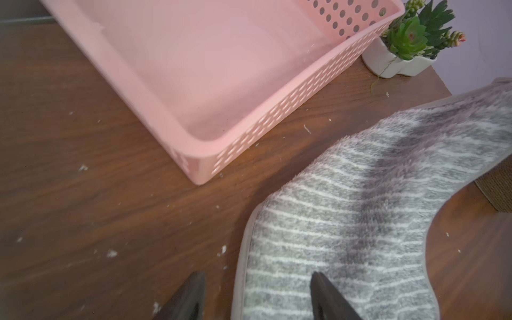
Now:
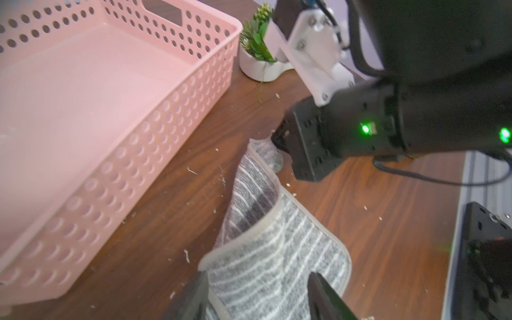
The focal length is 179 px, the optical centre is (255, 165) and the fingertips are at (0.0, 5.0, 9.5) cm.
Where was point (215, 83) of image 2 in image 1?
[347, 59]
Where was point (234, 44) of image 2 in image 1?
[384, 26]
